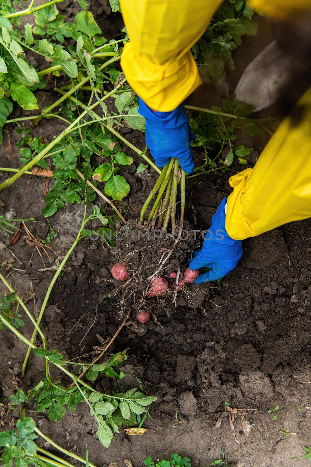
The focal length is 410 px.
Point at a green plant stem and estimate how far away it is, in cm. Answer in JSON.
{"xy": [49, 291], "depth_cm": 84.6}
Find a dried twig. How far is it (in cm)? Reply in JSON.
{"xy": [103, 350], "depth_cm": 84.3}
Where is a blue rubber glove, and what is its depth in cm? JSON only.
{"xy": [217, 249], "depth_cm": 76.5}
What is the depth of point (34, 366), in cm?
87.3
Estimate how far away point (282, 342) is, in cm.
83.0
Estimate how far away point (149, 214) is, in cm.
80.0
